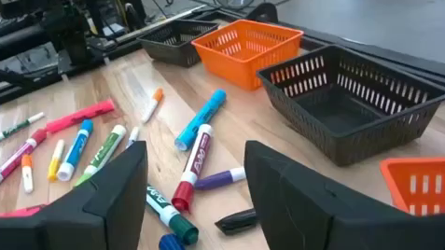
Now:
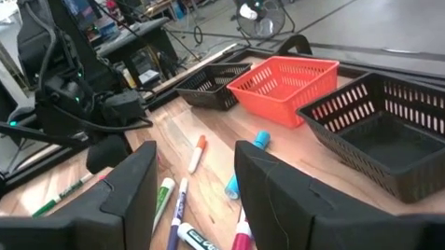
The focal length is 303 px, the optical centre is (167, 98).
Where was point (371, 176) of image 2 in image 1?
[314, 140]
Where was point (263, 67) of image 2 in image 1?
[230, 29]
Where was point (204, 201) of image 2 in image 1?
[153, 151]
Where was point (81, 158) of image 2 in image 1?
[31, 98]
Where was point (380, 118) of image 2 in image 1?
[330, 90]
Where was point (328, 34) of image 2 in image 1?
[294, 14]
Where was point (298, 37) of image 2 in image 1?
[268, 5]
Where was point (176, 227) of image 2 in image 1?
hidden
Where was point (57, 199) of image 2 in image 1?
[0, 136]
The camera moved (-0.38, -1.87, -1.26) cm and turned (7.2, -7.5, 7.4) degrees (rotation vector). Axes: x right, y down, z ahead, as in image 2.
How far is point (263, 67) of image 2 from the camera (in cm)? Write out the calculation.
In image 1: (230, 29)
Lens distortion: small
With the camera's turn undone = (230, 29) rotated by (-7.2, 7.5, -7.4) degrees = (264, 56)
Parallax in y = 56 - 67 = -11 px
Pixels from centre = 56 - 98 = -42 px
Depth = (focal length * move down - pixels from centre * move ahead) / parallax = (303 * (-1.87) - (-42) * (-1.26)) / (-11) = (-566.61 - 52.92) / (-11) = -619.53 / (-11) = 56.3 cm
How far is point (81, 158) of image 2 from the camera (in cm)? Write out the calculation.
In image 1: (31, 98)
Lens distortion: small
With the camera's turn undone = (31, 98) rotated by (-7.2, 7.5, -7.4) degrees = (78, 150)
Parallax in y = 150 - 158 = -8 px, too small to triangulate
Depth ≈ 71.2 cm
